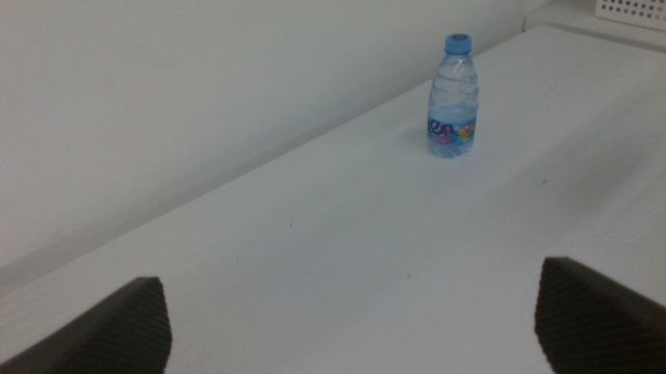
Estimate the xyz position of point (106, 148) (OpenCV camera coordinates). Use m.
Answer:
(-0.292, -0.053, 0.597)

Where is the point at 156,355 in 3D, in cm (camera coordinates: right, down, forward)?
(-4.3, 3.9, 11.2)

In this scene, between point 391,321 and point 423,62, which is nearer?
point 391,321

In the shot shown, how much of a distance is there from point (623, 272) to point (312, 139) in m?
0.448

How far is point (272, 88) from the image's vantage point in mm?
700

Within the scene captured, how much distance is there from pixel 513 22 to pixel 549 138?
0.404 m

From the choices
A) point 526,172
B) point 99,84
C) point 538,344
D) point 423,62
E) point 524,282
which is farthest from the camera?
point 423,62

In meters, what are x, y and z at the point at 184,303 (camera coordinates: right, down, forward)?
(-0.171, 0.128, 0.527)

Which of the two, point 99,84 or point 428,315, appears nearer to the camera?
point 428,315

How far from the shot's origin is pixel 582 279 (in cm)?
10.0

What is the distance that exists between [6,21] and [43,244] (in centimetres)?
28.2

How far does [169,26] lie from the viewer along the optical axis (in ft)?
1.868

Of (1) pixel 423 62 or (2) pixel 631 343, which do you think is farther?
(1) pixel 423 62

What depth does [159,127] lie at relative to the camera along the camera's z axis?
0.625m

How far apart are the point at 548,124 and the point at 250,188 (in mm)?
443

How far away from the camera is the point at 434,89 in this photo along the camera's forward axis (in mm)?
621

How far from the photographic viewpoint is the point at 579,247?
0.518 metres

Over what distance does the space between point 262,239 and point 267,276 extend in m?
0.061

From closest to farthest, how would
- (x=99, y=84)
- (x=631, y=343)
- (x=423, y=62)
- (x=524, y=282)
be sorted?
(x=631, y=343) < (x=524, y=282) < (x=99, y=84) < (x=423, y=62)

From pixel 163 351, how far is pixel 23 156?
1.766 ft

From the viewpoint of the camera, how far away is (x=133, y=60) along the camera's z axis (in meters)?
0.565

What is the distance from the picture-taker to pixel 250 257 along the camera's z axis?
567 millimetres

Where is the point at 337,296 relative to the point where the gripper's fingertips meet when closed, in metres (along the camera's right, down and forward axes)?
(-0.004, 0.087, 0.391)

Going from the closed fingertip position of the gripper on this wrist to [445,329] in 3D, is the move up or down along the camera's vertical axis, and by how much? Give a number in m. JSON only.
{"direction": "down", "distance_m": 0.109}

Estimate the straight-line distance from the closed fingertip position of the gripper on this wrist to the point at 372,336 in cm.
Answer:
37.0

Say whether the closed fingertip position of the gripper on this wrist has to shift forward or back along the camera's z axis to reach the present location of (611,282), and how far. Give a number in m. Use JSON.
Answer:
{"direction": "back", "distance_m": 0.019}

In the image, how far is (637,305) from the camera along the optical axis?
0.088 metres
